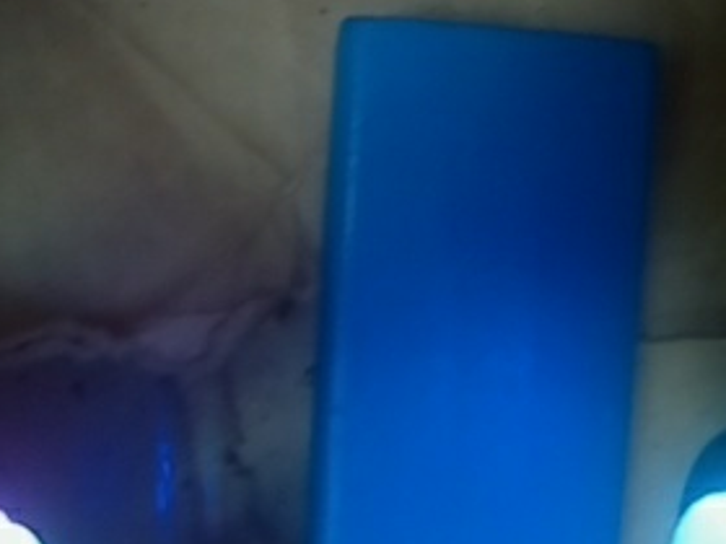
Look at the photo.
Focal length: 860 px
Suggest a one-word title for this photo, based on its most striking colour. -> Blue
For this image, determine the depth of the blue block at pixel (x=480, y=351). Measure in inches. -> ~3.1 in
The surface at (x=553, y=384) — depth, in inches? -> ~3.1 in
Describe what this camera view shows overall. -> A smooth, blue rectangular object stands out against a dim, beige or greyish background. A dark purplish area is at the lower left, and bright glowing spots show in both bottom corners. The picture is somewhat blurry and poorly lit.
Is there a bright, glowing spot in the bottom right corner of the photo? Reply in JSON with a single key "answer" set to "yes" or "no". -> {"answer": "yes"}
